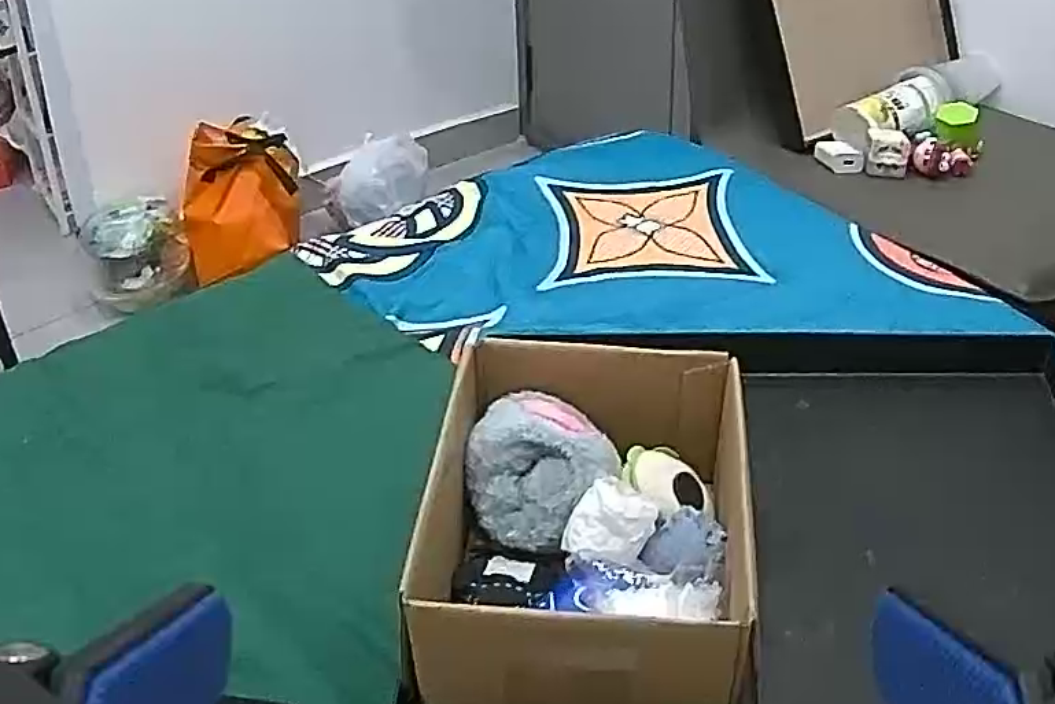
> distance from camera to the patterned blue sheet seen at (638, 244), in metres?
0.853 m
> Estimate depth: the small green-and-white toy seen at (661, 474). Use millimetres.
544 mm
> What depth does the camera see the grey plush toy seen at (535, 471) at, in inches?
20.8 in
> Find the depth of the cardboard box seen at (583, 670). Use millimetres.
425 mm
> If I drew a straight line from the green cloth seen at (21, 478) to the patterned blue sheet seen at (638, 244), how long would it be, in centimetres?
52.3 cm
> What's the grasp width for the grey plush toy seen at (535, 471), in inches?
2.7 in
